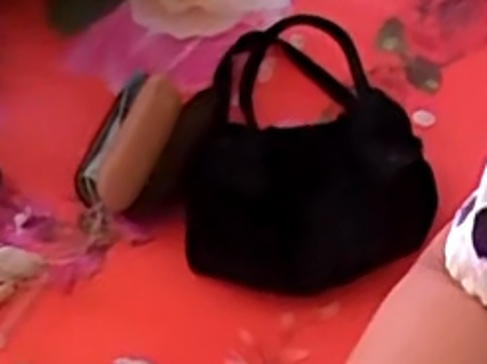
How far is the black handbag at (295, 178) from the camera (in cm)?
104.0
